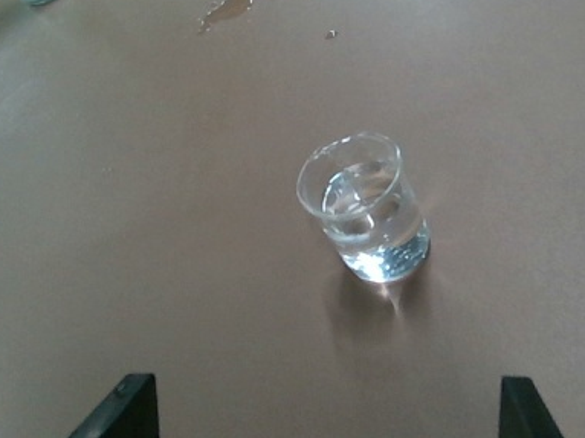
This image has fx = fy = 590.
Check: the point at (329, 345) nearer than 0.5 m to camera?

Yes.

Depth to the point at (483, 388), please. (Unit: m) Just the number.

0.233

What's the z-distance of the point at (572, 376) from the camera, in m? Just the number.

0.220

Camera-to-point at (385, 226) range, in m? Just the number.

0.254

Could you figure out which of the point at (144, 251) and the point at (213, 40) is farther away?

point at (213, 40)

dist the point at (213, 40) to the point at (385, 226), in m? Just the number.

0.290

I want to know how far the point at (315, 388) is from the camera. (Unit: m) Just the number.

0.265

